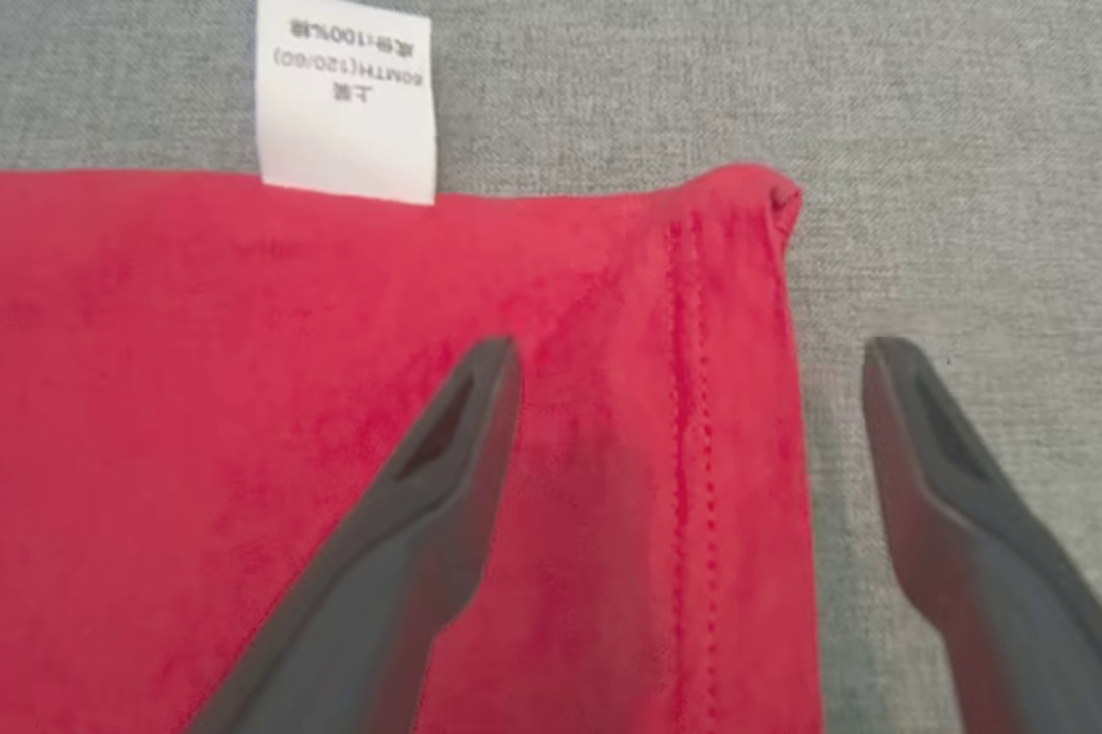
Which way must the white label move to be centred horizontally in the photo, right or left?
Right.
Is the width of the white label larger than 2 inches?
No.
